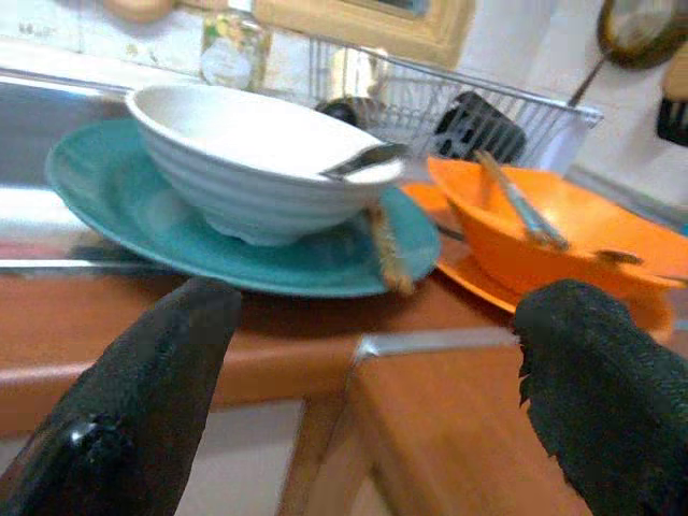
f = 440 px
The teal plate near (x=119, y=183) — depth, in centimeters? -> 25.1 cm
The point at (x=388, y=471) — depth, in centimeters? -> 18.3 cm
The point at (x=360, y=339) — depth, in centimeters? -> 21.1 cm
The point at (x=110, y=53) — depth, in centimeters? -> 56.7 cm
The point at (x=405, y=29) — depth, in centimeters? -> 70.6 cm
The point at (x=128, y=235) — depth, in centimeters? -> 20.7 cm
